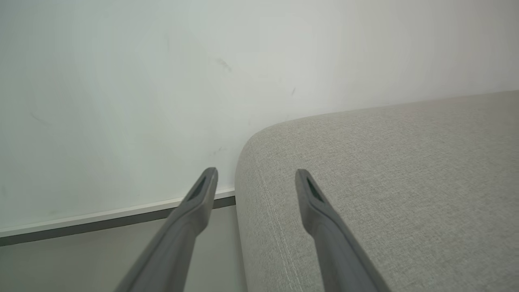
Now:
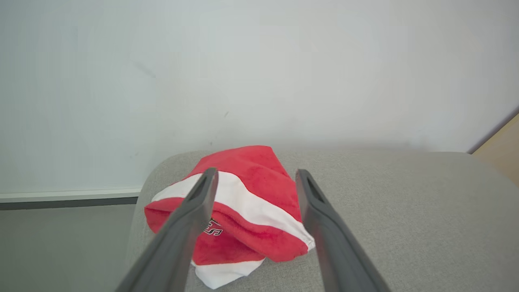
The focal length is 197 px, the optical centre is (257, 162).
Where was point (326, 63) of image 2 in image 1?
[356, 21]
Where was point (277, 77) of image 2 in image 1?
[314, 45]
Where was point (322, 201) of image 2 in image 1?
on the gripper
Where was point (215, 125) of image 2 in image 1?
[264, 107]
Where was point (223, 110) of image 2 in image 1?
[270, 89]
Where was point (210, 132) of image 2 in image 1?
[260, 115]
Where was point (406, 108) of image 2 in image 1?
[443, 51]
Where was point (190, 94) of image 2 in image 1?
[241, 78]
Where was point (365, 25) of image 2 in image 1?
out of view
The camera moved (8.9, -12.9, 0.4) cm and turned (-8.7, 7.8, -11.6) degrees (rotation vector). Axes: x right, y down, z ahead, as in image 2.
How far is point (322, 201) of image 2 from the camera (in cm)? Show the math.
In image 1: it moves with the camera, so can't triangulate
Depth ≈ 8.4 cm
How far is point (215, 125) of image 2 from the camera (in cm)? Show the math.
In image 1: (264, 107)
Lens distortion: small
With the camera's turn undone = (264, 107) rotated by (8.7, -7.8, 11.6) degrees = (252, 73)
Disparity in y = 73 − 125 = -52 px
Pixels from centre = 73 − 162 = -89 px
Depth = (focal length × move down − pixels from centre × move ahead) ÷ disparity = (197 × (-12.9) − (-89) × 0.4) ÷ (-52) = (-2541.3 − (-35.6)) ÷ (-52) = -2505.7 ÷ (-52) = 48.2 cm
